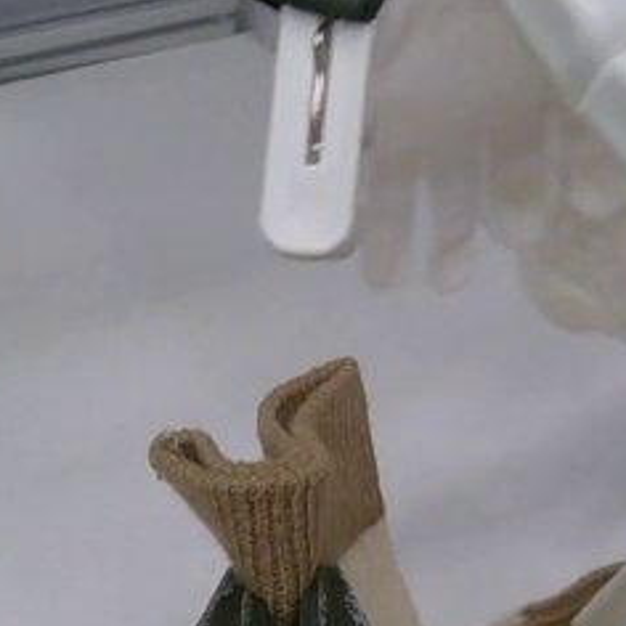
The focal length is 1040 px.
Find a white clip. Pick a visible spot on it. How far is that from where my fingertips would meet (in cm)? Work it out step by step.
Where the fingertips would meet: pixel (289, 590), depth: about 14.9 cm
White clip: pixel (311, 163), depth: about 15.3 cm
Forward = object depth - fingertip depth = 15.3 - 14.9 = 0.4 cm
Right of the fingertips: about 0.3 cm
Down from the fingertips: about -6.2 cm
Straight-line distance = sqrt(forward^2 + right^2 + down^2) = sqrt(0.4^2 + 0.3^2 + (-6.2)^2) = 6.2 cm
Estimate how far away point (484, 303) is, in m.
0.762
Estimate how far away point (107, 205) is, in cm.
75.8
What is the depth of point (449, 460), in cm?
65.2
